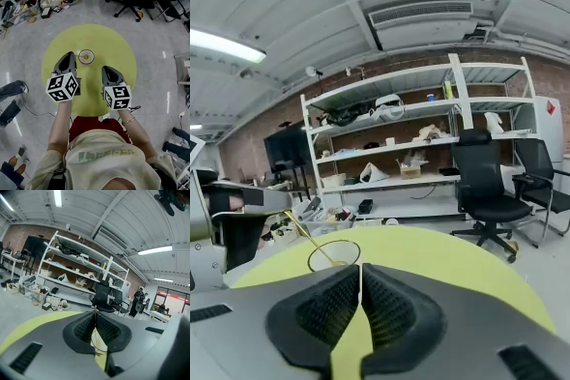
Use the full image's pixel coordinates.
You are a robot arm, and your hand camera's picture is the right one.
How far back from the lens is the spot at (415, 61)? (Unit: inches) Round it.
85 in
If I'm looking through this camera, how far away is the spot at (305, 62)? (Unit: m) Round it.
2.22 m
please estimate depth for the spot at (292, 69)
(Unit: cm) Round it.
228 cm
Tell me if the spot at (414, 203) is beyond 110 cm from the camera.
yes
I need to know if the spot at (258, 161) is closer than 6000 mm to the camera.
yes
